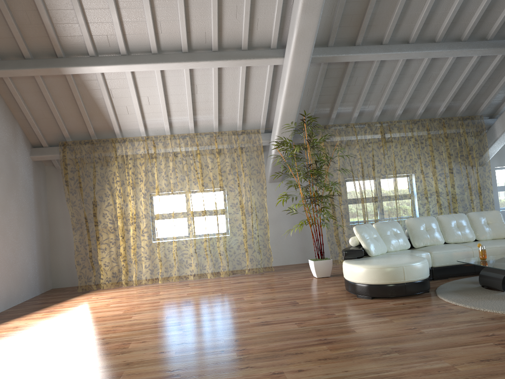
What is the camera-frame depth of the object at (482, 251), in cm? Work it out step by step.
Edge pixels: (480, 243), (483, 260)
Actual size parallel to the image plane ≈ 20.1 cm
Size in the image = √((483 - 480)² + (260 - 243)²) = 17 px
Focal length ≈ 440 px
Distance from the camera = focal length · actual size / size in the image = 440 · 20.1 / 17 = 520.2 cm
